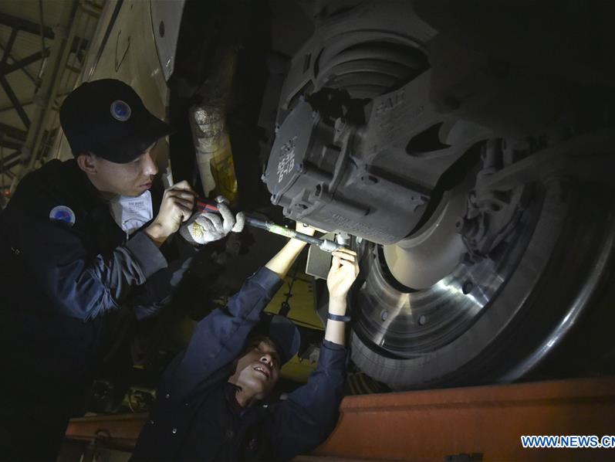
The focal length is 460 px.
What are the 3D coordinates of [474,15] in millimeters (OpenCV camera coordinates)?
(221, -286, 622)

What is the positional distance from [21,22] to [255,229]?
4.40 metres

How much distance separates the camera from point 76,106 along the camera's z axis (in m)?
1.23

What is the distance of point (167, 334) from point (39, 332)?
0.93 meters

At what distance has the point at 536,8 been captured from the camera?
2.09ft

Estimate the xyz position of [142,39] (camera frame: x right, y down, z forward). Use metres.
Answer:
(-0.51, -0.59, 1.42)

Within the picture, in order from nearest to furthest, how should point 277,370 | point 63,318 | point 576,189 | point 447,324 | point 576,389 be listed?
1. point 576,389
2. point 576,189
3. point 447,324
4. point 63,318
5. point 277,370

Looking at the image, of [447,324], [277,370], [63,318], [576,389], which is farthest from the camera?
[277,370]

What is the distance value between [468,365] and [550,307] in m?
0.19

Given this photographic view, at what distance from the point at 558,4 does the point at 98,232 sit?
1.11 m

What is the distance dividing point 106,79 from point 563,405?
1.28 metres

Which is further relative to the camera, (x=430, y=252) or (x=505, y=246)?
(x=430, y=252)

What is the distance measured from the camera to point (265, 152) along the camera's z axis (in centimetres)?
148

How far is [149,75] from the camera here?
53.3 inches

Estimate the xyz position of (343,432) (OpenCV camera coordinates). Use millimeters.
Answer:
(86, 477, 1103)

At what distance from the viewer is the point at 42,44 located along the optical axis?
395 cm

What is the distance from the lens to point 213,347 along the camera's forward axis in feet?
4.40

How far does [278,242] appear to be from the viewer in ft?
5.55

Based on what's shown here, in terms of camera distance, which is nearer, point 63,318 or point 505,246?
point 505,246

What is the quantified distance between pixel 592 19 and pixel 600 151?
0.62 feet

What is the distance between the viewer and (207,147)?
1279 millimetres

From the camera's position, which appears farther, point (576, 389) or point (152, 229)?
point (152, 229)

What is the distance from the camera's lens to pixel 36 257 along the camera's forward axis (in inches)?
41.6
